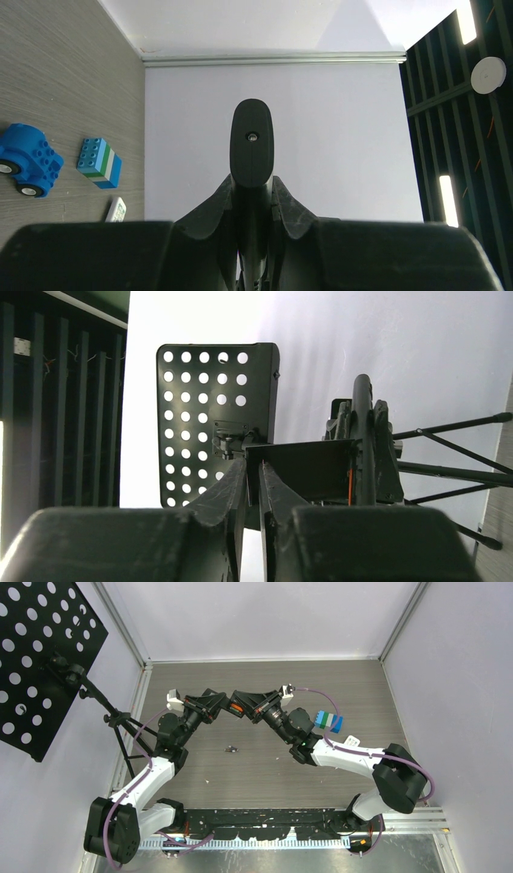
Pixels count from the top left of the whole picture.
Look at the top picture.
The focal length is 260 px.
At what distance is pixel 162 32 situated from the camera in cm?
75.7

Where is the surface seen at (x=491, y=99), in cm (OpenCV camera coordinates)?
(161.9, -31.9, 178.6)

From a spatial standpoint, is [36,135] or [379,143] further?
[379,143]

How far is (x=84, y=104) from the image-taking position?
19.54 inches

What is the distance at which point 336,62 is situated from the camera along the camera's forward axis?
95.9cm

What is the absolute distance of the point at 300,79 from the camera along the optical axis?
936mm

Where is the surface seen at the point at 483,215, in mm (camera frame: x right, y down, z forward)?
(1653, 504, 1882)

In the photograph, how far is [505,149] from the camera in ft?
5.656

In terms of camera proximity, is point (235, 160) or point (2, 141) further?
point (2, 141)

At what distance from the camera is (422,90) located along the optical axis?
2.418 metres

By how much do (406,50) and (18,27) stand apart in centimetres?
107.9

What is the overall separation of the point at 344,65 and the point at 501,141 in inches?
61.41

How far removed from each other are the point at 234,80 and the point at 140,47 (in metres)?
0.311

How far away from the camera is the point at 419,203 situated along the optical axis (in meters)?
0.904

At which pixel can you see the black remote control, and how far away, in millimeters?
(250, 133), 90 millimeters

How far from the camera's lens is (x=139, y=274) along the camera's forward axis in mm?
31

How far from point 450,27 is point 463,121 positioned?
79.8cm

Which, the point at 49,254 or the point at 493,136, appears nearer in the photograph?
the point at 49,254
